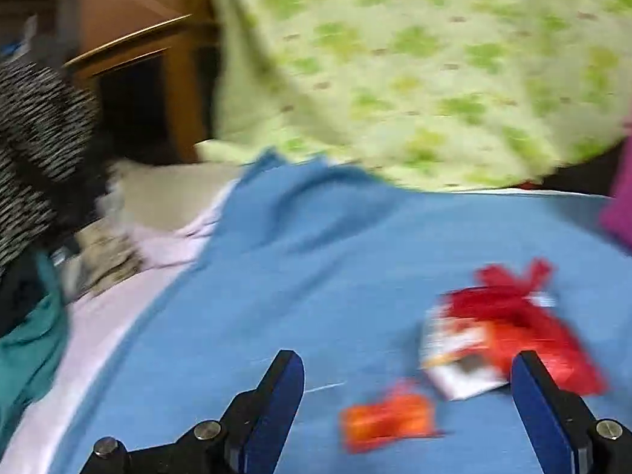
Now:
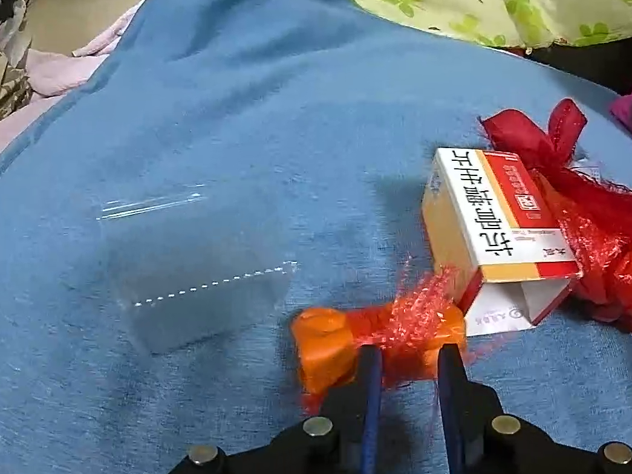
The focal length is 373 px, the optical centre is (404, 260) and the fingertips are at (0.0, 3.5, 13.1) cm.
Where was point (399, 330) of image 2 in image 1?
[390, 412]
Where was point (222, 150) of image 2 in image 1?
[303, 321]
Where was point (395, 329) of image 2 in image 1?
[388, 411]
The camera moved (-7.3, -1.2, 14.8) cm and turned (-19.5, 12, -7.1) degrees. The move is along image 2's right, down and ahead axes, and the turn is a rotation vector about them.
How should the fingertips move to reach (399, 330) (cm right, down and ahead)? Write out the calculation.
Match in image 1: (390, 412)
Lens distortion: small
Without the rotation = (390, 412) rotated by (19.5, -12, 7.1) degrees = (303, 272)
Disparity in x = 303 − 399 = -96 px
Pixels from centre = 303 − 404 = -101 px
Depth = (focal length × move right − pixels from centre × move ahead) / disparity = (373 × (-7.3) − (-101) × 14.8) / (-96) = (-2722.9 − (-1494.8)) / (-96) = -1228.1 / (-96) = 12.8 cm
Right of the camera = (x − centre x) × depth / focal length = (399 − 404) × 12.8 / 373 = -0.2 cm
Down from the camera = (y − centre y) × depth / focal length = (330 − 260) × 12.8 / 373 = 2.4 cm
From the fingertips = (right, down, depth) − fingertips = (-0.2, 2.4, 12.8) − (0.0, 3.5, 13.1) = (-0.2, -1.1, -0.3) cm
Is that point where the fingertips would close? maybe
